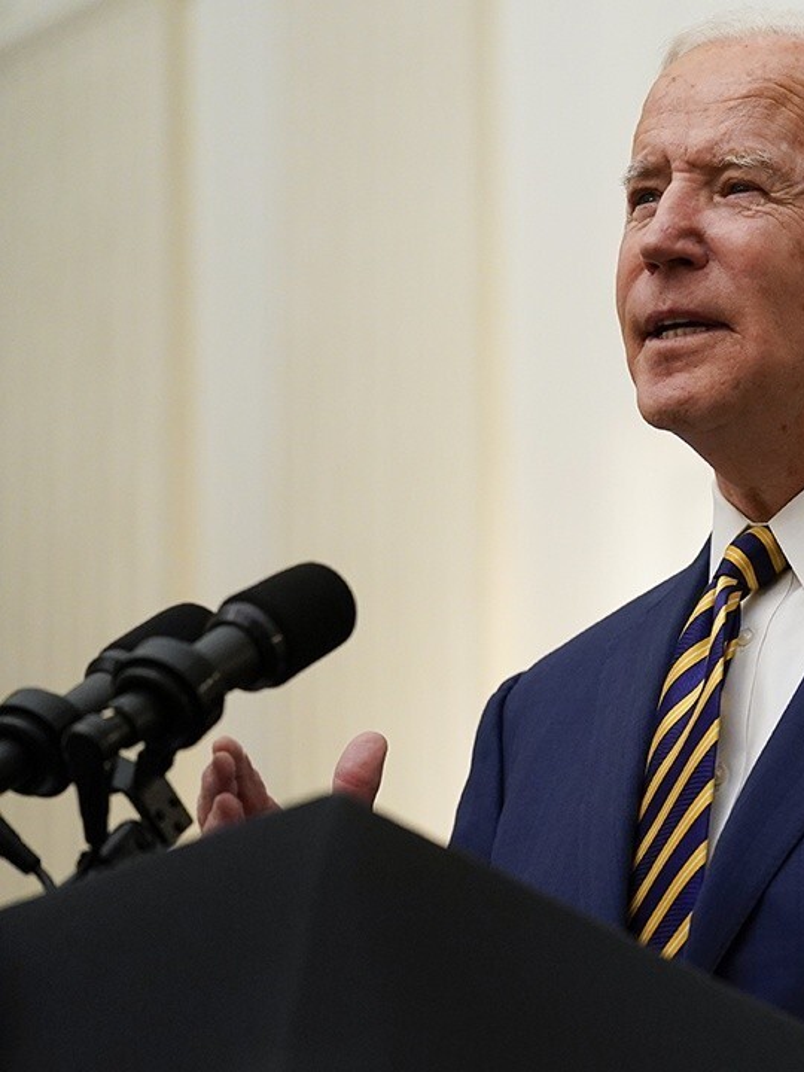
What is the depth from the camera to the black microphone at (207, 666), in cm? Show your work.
Edge pixels: (67, 752), (339, 573)
Actual span parallel to the image plane ≈ 16.3 cm
Apparent span = √((339 − 67)² + (752 − 573)²) = 326 px
Focal length ≈ 8380 px
Distance from the camera = focal length × actual span ÷ apparent span = 8380 × 16.3 ÷ 326 = 419.0 cm
